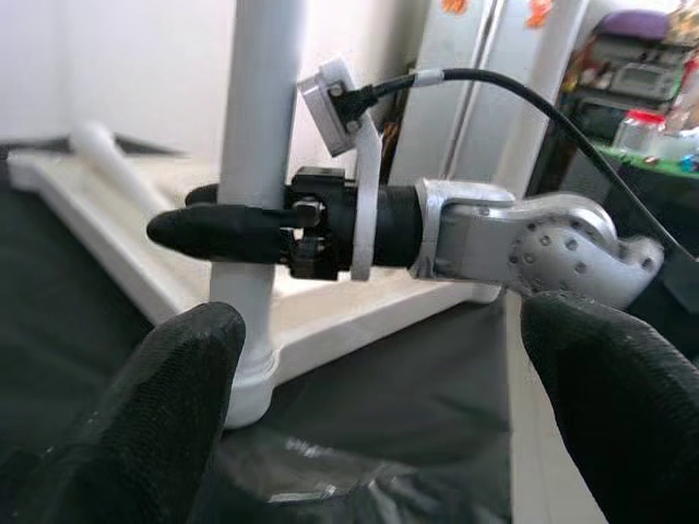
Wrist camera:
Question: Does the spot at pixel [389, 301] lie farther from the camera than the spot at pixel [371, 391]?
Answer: Yep.

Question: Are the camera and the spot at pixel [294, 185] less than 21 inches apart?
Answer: Yep.

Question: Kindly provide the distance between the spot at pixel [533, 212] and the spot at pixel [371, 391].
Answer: Roughly 7.3 inches.

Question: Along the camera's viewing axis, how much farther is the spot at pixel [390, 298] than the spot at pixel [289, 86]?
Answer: Roughly 7.6 inches.

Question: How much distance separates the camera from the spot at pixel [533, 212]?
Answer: Roughly 8.8 inches.

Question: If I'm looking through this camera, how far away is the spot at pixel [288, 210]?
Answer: Roughly 9.5 inches.

